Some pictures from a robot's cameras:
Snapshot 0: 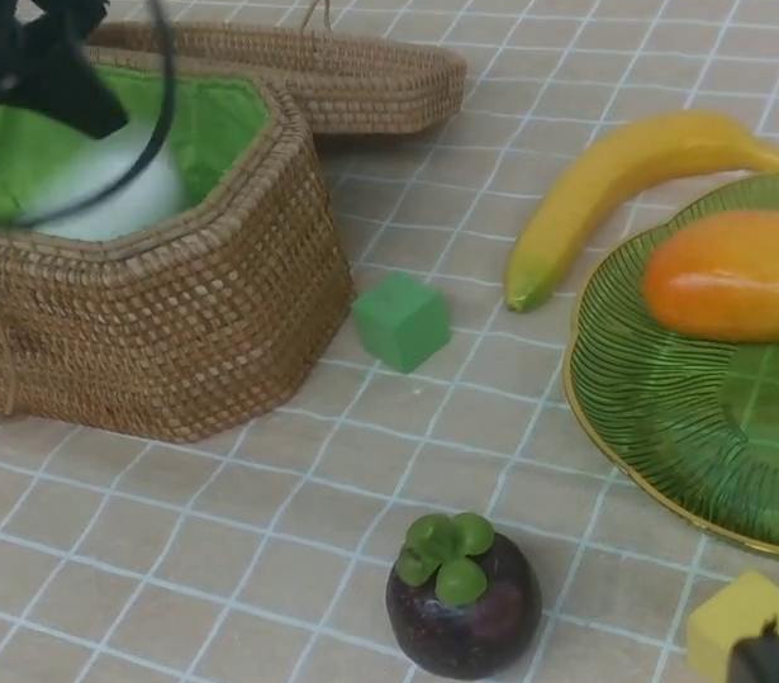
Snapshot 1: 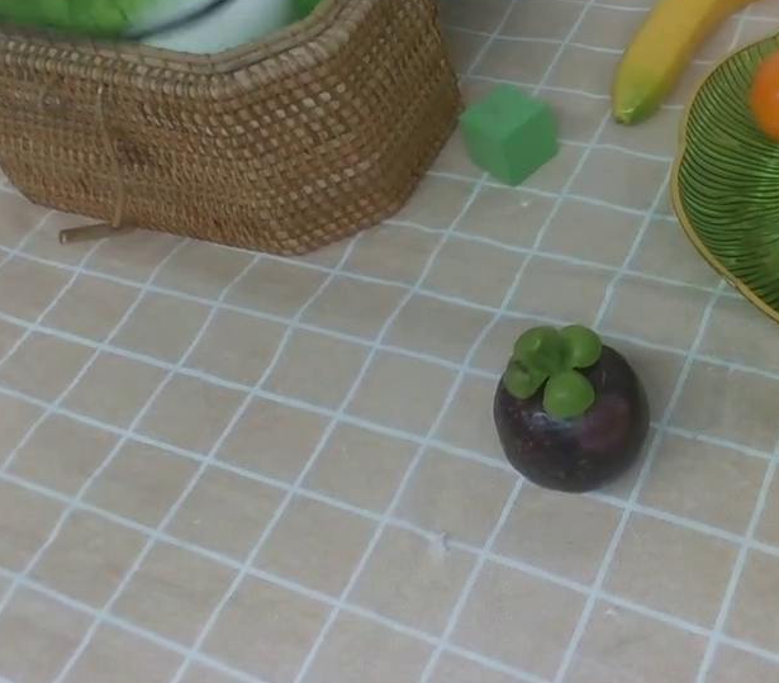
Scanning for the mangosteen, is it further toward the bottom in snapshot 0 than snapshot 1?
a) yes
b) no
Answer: a) yes
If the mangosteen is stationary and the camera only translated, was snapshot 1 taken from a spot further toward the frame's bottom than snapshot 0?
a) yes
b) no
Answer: a) yes
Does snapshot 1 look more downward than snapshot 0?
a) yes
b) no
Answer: a) yes
